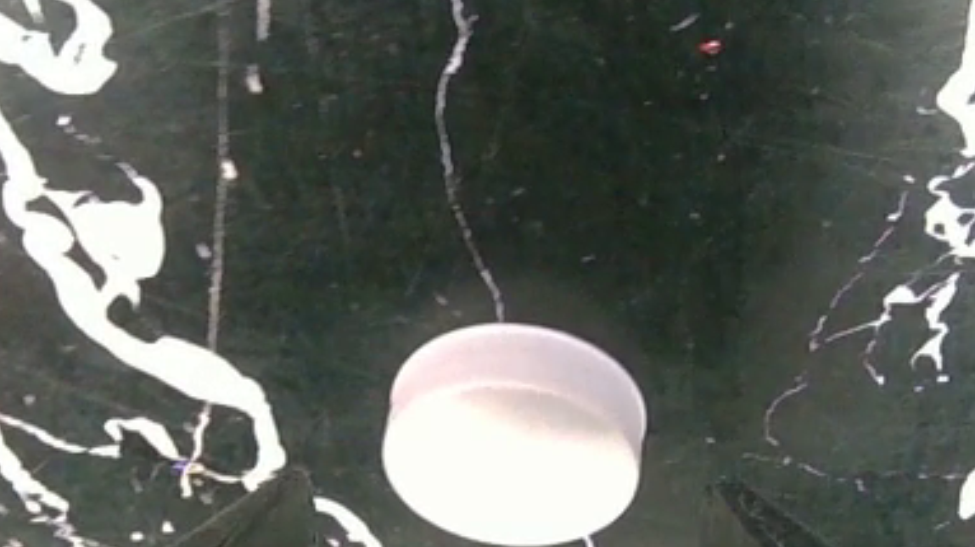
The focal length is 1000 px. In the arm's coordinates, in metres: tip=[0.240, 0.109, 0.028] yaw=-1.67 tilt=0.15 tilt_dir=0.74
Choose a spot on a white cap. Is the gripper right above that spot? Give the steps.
White cap: at (515, 423)
Spot straight below the gripper: (505, 482)
Error right in the image ≈ 0.002 m
Error up in the image ≈ 0.013 m
Image right, in the arm's axes = (cos(yaw), sin(yaw)) = (cos(-1.67), sin(-1.67)) = (-0.099, -0.995)
Image up, in the arm's axes = (-sin(yaw), cos(yaw)) = (0.995, -0.099)
Move = error right × image right + error up × image up = 0.002 × (-0.099, -0.995) + 0.013 × (0.995, -0.099) = (0.013, -0.003) m
New position = tip + move = (0.240, 0.109) + (0.013, -0.003) = (0.253, 0.106) m
Distance to move = √(0.013² + (-0.003)²) = 0.013 m
Lined up (within 0.02 m)? 0.013 < 0.02, so yes
